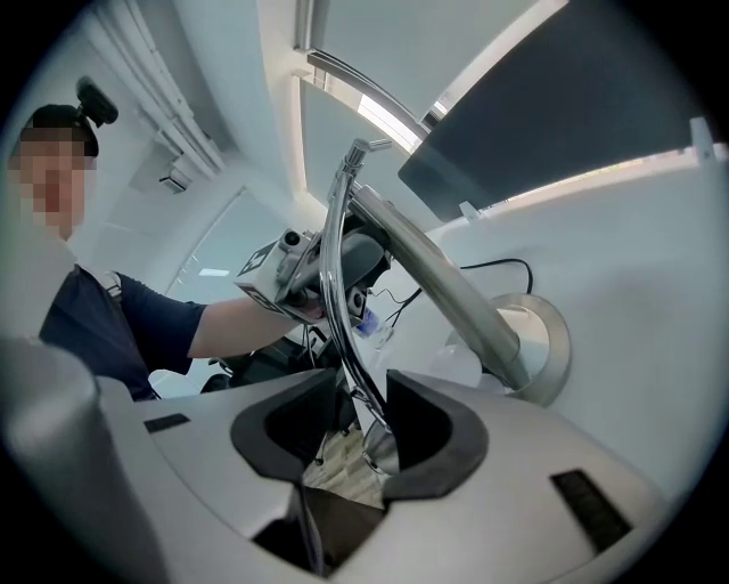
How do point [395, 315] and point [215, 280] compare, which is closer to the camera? Closer: point [395, 315]
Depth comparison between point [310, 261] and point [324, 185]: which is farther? Point [324, 185] is the farther one.
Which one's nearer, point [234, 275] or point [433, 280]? Point [433, 280], by the look of it.
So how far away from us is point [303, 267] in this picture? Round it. The depth is 6 inches.
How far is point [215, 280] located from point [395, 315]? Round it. Somewhere around 85 inches.
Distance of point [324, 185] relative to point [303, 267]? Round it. Somewhere around 61 inches.
